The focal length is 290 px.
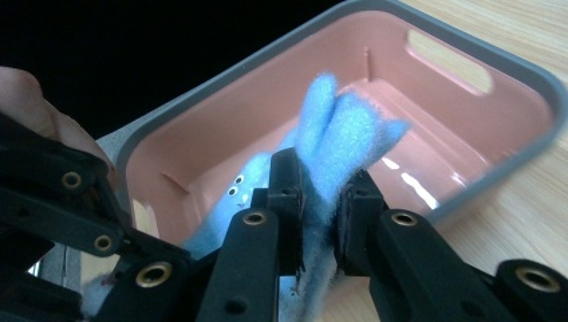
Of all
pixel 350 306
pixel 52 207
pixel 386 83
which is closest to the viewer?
pixel 52 207

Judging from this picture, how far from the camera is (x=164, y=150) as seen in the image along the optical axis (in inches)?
10.61

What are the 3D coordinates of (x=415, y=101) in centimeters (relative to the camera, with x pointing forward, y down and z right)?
(27.3, -5.6, 12.5)

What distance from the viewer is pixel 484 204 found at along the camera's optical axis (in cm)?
21.4

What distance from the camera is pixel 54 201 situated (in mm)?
86

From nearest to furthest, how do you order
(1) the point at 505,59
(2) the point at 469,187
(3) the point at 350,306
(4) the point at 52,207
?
1. (4) the point at 52,207
2. (2) the point at 469,187
3. (1) the point at 505,59
4. (3) the point at 350,306

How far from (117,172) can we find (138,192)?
2.3 cm

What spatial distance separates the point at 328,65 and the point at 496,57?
0.14m

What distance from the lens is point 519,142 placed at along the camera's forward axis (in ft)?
0.62

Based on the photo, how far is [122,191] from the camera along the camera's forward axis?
0.22m

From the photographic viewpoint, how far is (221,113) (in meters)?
0.27

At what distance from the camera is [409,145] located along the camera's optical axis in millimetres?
256

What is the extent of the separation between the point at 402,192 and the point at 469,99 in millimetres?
85

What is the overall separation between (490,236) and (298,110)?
0.20 metres

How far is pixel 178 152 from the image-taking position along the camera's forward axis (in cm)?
27.9

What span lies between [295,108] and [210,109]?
0.09m

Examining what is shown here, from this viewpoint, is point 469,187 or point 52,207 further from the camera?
point 469,187

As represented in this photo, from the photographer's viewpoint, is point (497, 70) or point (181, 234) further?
point (181, 234)

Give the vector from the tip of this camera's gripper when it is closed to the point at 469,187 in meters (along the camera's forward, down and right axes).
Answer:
(0.027, 0.006, 0.081)

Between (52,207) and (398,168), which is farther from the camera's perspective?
(398,168)

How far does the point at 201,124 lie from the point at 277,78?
0.273 feet

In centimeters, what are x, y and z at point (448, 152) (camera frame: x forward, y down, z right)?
(24.1, -0.7, 13.7)

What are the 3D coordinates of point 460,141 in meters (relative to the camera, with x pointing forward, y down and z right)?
(0.242, -0.016, 0.148)

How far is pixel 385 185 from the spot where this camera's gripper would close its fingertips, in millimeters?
152

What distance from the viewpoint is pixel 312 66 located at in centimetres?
28.2

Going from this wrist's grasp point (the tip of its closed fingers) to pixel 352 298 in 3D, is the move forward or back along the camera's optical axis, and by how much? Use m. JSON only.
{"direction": "forward", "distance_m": 0.095}

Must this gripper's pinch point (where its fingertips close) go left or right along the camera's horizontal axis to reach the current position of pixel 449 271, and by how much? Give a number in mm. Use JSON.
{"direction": "right", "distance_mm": 21}
